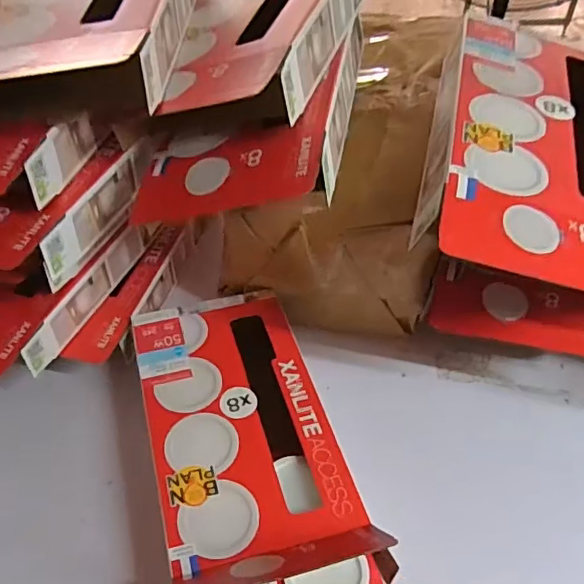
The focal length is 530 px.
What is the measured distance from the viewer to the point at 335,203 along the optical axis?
588 mm

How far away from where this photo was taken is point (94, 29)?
460mm

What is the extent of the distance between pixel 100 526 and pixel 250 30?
51.1cm

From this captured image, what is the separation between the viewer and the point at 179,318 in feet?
2.095

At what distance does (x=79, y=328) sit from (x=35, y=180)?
21.2 cm

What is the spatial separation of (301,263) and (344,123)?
0.515ft

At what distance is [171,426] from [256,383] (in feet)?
0.338

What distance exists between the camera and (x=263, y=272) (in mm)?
658

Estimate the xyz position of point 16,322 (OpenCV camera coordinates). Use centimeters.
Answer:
(-30.8, 3.5, 56.8)

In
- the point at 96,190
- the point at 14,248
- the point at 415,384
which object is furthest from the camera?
the point at 415,384

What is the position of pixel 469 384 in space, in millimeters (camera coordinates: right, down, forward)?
(209, 116, 654)

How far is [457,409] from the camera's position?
62.8cm

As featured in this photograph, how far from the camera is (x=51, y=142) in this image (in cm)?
48.3

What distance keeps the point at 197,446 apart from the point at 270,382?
0.107 m

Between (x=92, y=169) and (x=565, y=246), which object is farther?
(x=92, y=169)

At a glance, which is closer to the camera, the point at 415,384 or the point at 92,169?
the point at 92,169

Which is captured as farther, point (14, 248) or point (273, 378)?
point (273, 378)

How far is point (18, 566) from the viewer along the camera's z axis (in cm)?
49.6

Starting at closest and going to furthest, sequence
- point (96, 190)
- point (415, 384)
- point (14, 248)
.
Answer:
point (14, 248)
point (96, 190)
point (415, 384)

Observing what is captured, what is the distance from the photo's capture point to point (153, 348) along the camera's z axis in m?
0.605

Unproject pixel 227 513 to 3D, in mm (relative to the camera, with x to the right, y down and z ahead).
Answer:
(-60, 205, 463)

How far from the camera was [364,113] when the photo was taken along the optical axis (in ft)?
2.191

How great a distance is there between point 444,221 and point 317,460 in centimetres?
24.3
